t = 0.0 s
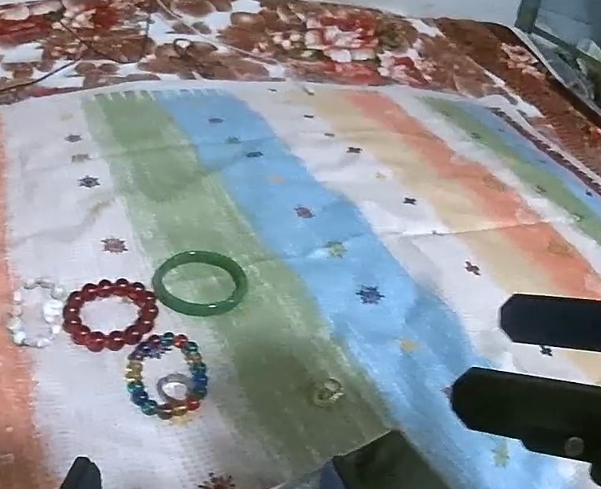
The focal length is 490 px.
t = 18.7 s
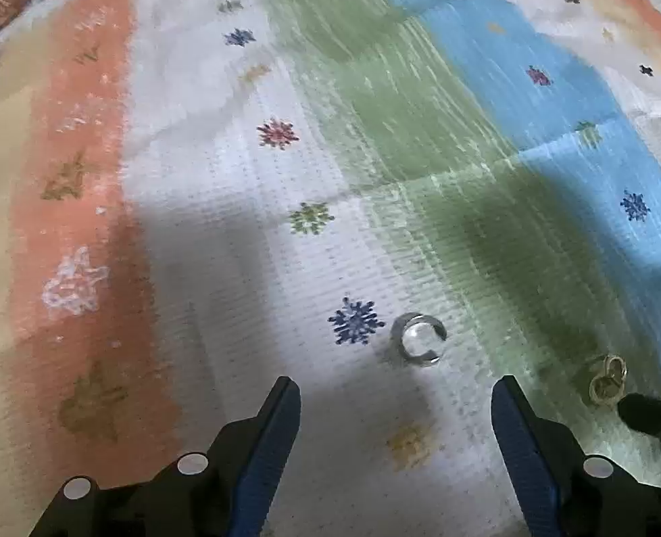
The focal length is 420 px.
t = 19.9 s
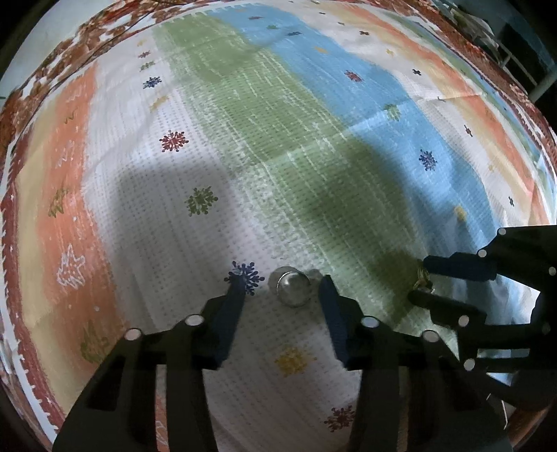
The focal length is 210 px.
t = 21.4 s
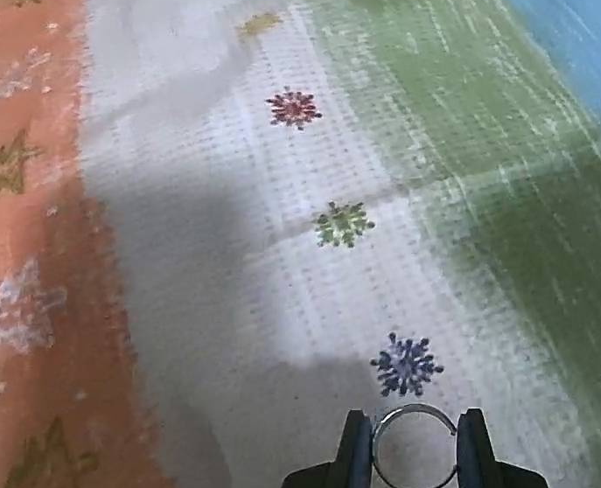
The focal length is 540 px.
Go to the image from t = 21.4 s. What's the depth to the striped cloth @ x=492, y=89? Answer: Somewhere near 8.9in.
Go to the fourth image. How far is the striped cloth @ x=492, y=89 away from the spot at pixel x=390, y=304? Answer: Just about 4.6in.
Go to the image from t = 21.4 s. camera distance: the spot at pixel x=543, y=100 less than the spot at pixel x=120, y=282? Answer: no
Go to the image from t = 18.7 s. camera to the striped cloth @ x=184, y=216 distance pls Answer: Somewhere near 8.1in.
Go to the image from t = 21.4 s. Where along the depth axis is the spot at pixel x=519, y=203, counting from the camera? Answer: About 7.8in.
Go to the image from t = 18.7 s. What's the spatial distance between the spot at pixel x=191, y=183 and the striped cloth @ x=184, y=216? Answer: About 0.8in, straight-line.
